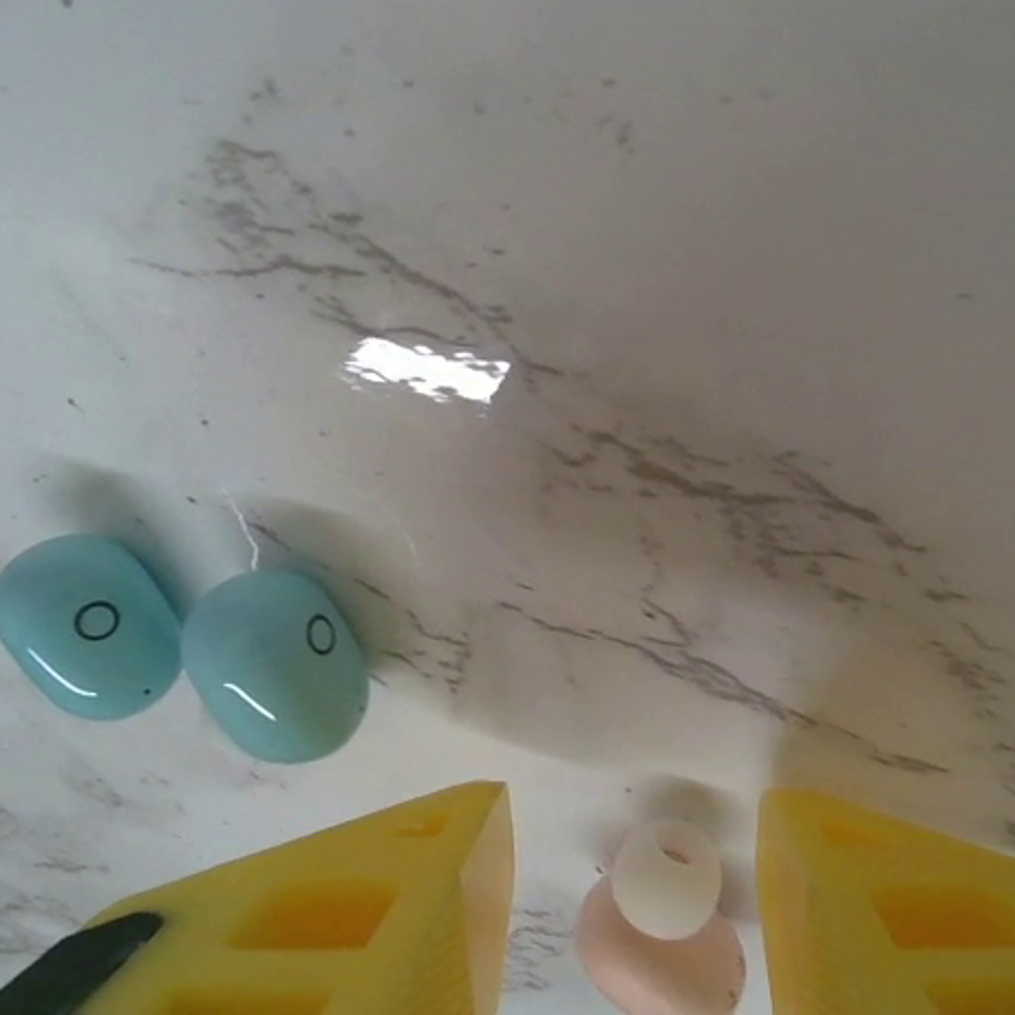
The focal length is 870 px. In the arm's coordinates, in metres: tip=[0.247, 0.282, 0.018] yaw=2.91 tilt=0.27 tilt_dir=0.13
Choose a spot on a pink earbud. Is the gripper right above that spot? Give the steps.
Pink earbud: pixel (658, 949)
Where the gripper would land: (653, 780)
Offset right in the picture: about 0.002 m
Offset up in the picture: about -0.019 m
Picture right, in the arm's axes = (cos(yaw), sin(yaw)) = (cos(2.91), sin(2.91)) = (-0.973, 0.230)
Picture up, in the arm's axes = (-sin(yaw), cos(yaw)) = (-0.230, -0.973)
Move = offset right * picture right + offset up * picture up = 0.002 * (-0.973, 0.230) + (-0.019) * (-0.230, -0.973) = (0.002, 0.019) m
Target = tip + move = (0.247, 0.282) + (0.002, 0.019) = (0.249, 0.301) m
Length of the move = sqrt(0.002^2 + 0.019^2) = 0.019 m
Lined up (within 0.02 m)? 0.019 < 0.02, so yes
